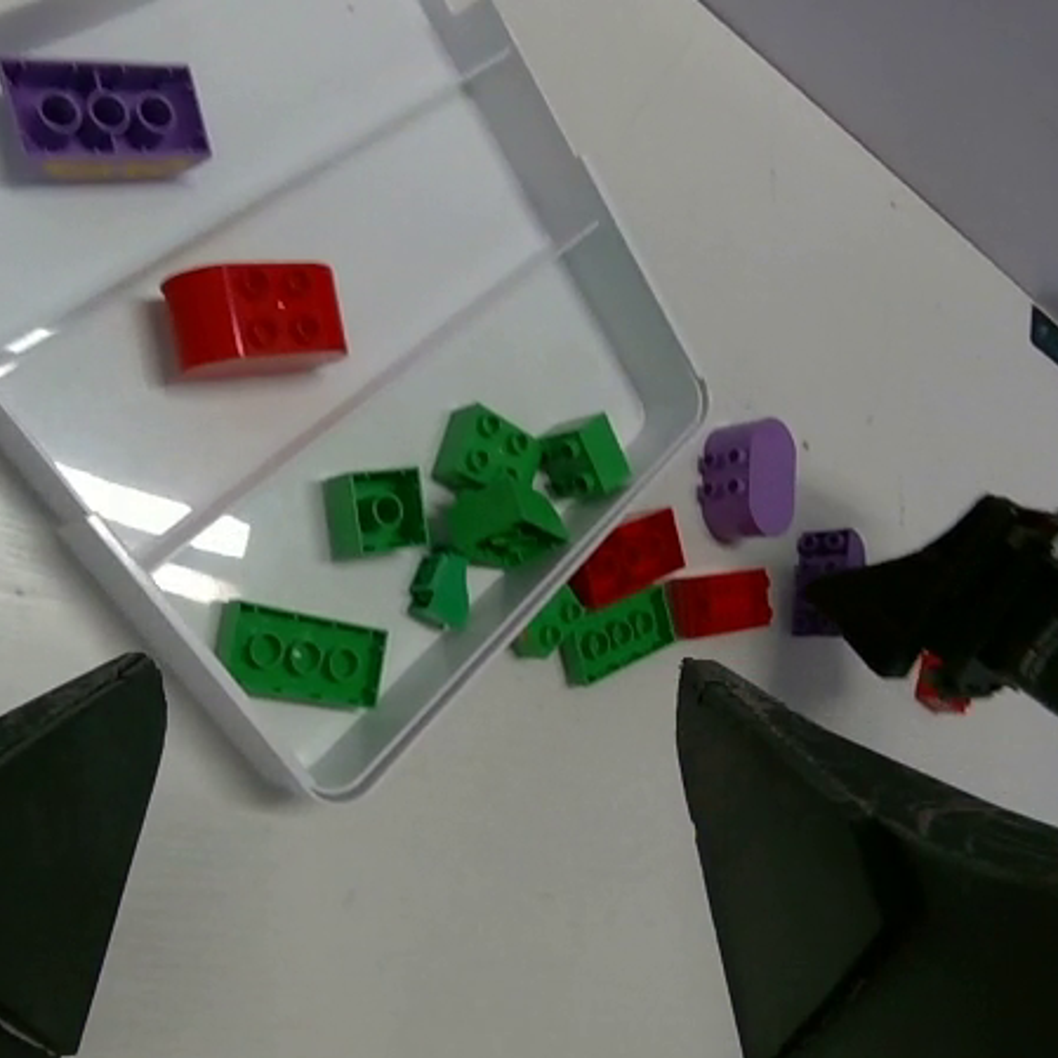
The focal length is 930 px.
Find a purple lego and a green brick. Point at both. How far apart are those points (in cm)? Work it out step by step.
Purple lego: at (93, 118), depth ≈ 29.7 cm
Green brick: at (281, 653), depth ≈ 33.8 cm
Difference in the image plane ≈ 18.5 cm
Depth difference = 33.8 - 29.7 = 4.1 cm
Straight-line distance = √(difference in the image plane² + depth difference²) = √(18.5² + 4.1²) = 18.9 cm
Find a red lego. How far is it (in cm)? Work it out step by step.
Pixel: (243, 319)
Edges: (174, 326), (340, 311)
Apparent size = √((340 - 174)² + (326 - 311)²) = 167 px
Physical size ≈ 5.8 cm
Depth = focal length × physical size / apparent size = 930 × 5.8 / 167 = 32.3 cm
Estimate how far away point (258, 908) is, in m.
0.347
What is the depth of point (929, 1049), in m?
0.070
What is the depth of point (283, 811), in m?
0.354
